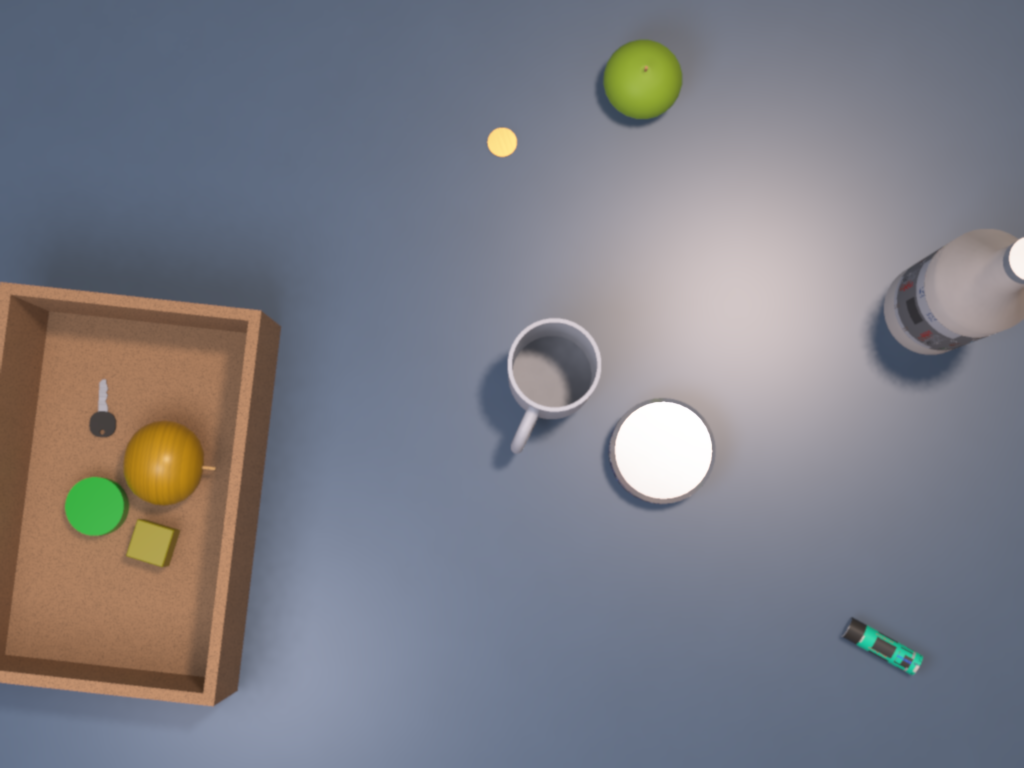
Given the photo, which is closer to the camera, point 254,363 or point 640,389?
point 254,363

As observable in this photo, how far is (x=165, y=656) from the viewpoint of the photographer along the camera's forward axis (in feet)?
4.91

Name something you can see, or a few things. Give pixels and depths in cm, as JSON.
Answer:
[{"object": "key", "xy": [102, 415], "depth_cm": 150.6}, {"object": "mug", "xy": [551, 372], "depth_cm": 151.1}]

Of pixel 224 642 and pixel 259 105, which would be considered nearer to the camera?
pixel 224 642

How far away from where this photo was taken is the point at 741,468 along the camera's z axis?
150.9cm

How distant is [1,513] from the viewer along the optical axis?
4.726ft

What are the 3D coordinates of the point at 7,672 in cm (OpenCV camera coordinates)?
(-37.9, 21.7, 137.9)

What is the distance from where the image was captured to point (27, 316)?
57.19 inches

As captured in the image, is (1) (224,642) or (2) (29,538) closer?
(1) (224,642)

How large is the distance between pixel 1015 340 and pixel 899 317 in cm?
11.8

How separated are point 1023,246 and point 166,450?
0.67 meters

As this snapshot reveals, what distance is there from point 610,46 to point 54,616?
656mm

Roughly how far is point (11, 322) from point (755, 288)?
1.956 ft

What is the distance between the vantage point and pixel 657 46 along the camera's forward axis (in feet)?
4.86

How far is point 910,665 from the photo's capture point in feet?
4.85

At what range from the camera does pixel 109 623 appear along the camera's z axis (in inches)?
58.98

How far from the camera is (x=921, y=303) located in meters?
1.38

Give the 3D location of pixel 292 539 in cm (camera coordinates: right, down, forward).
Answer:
(-18.0, 12.7, 150.5)
